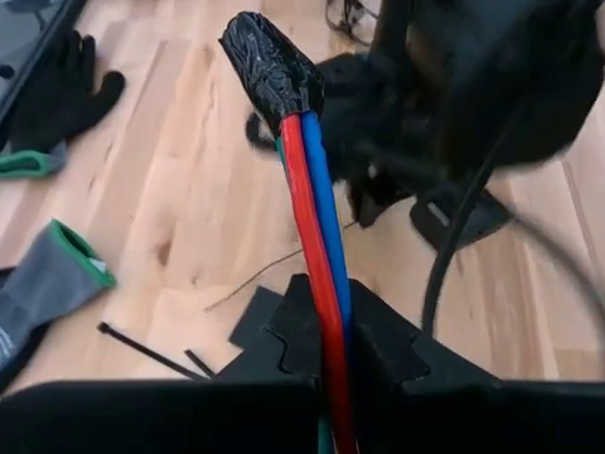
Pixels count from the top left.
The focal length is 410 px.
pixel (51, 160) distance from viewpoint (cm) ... 41.5
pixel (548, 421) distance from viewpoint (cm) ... 3.6
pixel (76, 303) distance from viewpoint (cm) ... 33.5
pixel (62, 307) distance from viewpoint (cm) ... 33.3
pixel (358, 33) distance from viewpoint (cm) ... 49.1
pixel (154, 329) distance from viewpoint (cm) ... 32.9
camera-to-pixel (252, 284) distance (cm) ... 34.3
